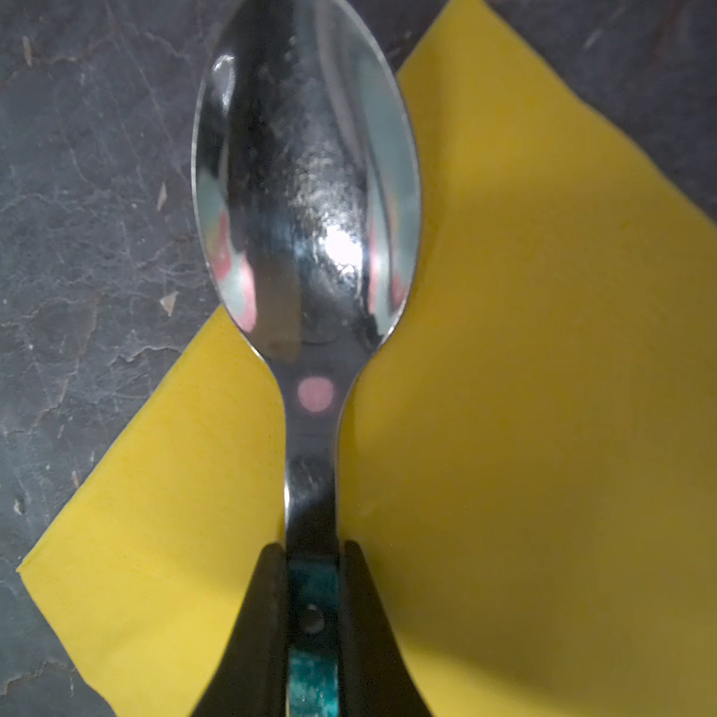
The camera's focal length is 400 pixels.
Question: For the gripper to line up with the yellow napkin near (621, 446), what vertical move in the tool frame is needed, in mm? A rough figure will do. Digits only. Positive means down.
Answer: -38

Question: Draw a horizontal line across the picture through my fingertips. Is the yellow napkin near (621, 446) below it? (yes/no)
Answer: No.

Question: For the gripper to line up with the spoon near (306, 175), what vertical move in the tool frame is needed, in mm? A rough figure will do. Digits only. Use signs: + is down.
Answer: -80

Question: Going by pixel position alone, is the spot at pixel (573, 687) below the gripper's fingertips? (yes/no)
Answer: Yes.

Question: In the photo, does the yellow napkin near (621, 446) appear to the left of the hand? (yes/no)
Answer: No.

